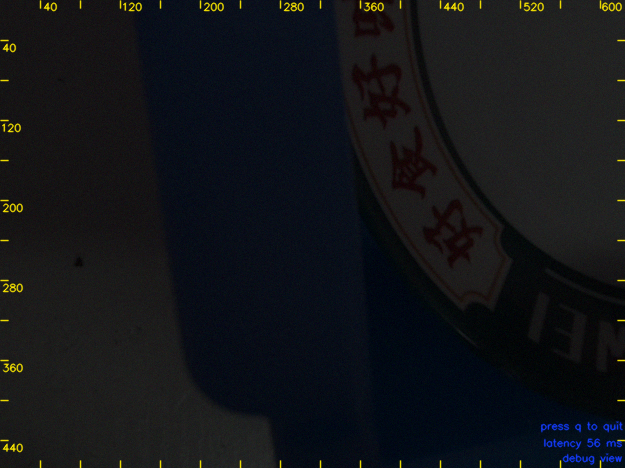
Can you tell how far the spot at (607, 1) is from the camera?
Approximately 14.1 centimeters.

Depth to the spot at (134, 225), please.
Approximately 15.8 centimeters.

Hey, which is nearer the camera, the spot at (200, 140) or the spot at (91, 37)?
The spot at (200, 140).

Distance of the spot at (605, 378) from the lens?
Approximately 14.2 centimeters.

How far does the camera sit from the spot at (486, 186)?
Approximately 14.3 centimeters.

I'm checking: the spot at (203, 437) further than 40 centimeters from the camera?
No.

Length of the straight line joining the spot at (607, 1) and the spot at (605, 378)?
Approximately 8.6 centimeters.

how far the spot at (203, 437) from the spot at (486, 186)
Approximately 9.6 centimeters.

